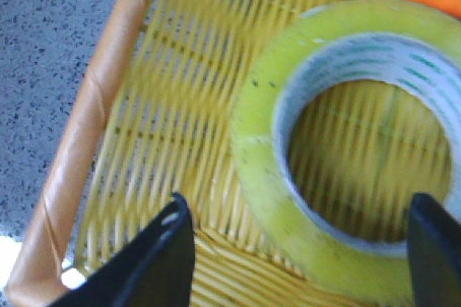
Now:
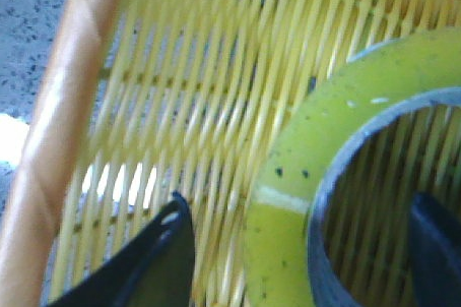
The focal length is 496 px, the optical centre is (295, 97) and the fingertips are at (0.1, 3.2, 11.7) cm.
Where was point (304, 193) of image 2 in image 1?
[271, 97]
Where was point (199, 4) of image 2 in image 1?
[204, 3]
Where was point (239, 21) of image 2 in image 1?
[230, 22]
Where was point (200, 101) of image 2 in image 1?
[202, 69]
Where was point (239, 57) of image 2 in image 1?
[230, 47]
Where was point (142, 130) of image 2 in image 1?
[164, 75]
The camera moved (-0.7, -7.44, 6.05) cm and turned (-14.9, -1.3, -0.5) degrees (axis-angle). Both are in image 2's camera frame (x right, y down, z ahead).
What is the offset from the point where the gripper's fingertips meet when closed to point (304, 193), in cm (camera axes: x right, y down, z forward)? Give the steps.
In image 1: (271, 97)
Lens distortion: small
Without the rotation = (271, 97) rotated by (14.9, 1.3, 0.5) degrees = (282, -35)
Disparity in y = -35 - 193 = -228 px
Pixels from centre = -35 - 97 = -132 px
Depth = (focal length · move down - pixels from centre · move ahead) / disparity = (496 · (-7.44) - (-132) · 6.05) / (-228) = (-3690.24 - (-798.6)) / (-228) = -2891.64 / (-228) = 12.7 cm
Right of the camera = (x - centre x) · depth / focal length = (304 - 295) · 12.7 / 496 = 0.2 cm
Down from the camera = (y - centre y) · depth / focal length = (193 - 97) · 12.7 / 496 = 2.5 cm
Offset = (right, down, depth) - fingertips = (0.2, 2.5, 12.7) - (0.1, 3.2, 11.7) = (0.1, -0.7, 1.0) cm
Would the fingertips close on that exact spot? maybe
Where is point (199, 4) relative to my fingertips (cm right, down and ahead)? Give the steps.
In image 1: (204, 3)
Lens distortion: small
Without the rotation = (204, 3) rotated by (14.9, 1.3, 0.5) degrees = (210, -141)
Disparity in y = -141 - 4 = -145 px
Pixels from centre = -141 - 97 = -238 px
Depth = (focal length · move down - pixels from centre · move ahead) / disparity = (496 · (-7.44) - (-238) · 6.05) / (-145) = (-3690.24 - (-1439.9)) / (-145) = -2250.34 / (-145) = 15.5 cm
Right of the camera = (x - centre x) · depth / focal length = (199 - 295) · 15.5 / 496 = -3.0 cm
Down from the camera = (y - centre y) · depth / focal length = (4 - 97) · 15.5 / 496 = -2.9 cm
Offset = (right, down, depth) - fingertips = (-3.0, -2.9, 15.5) - (0.1, 3.2, 11.7) = (-3.1, -6.1, 3.8) cm
Would the fingertips close on that exact spot? no
